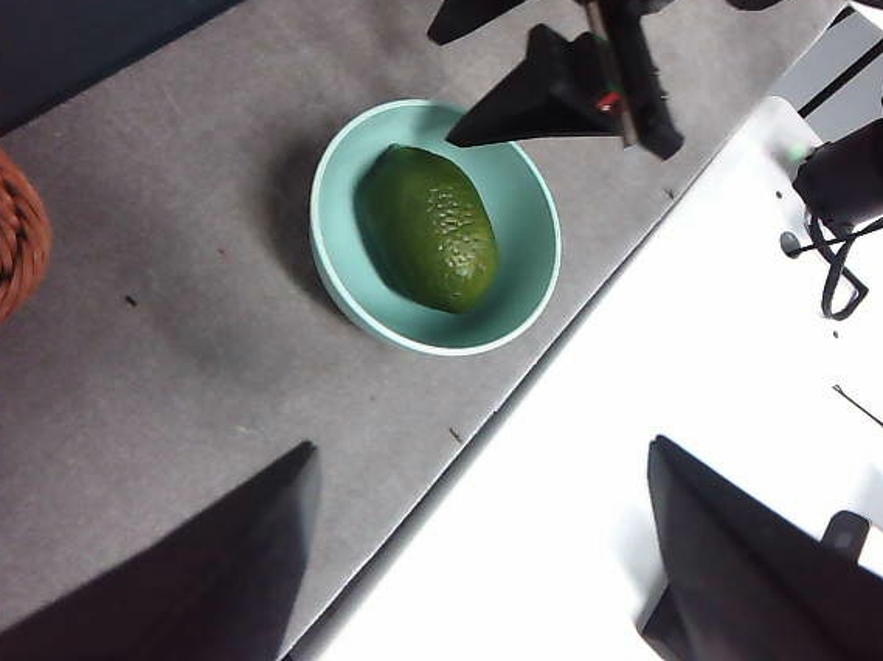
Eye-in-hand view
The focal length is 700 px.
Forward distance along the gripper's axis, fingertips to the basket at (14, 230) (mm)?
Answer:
121 mm
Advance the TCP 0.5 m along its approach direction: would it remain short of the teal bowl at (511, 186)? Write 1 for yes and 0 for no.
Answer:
0
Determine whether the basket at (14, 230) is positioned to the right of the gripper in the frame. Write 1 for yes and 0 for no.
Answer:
0
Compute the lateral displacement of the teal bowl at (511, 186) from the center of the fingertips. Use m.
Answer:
right: 0.012 m
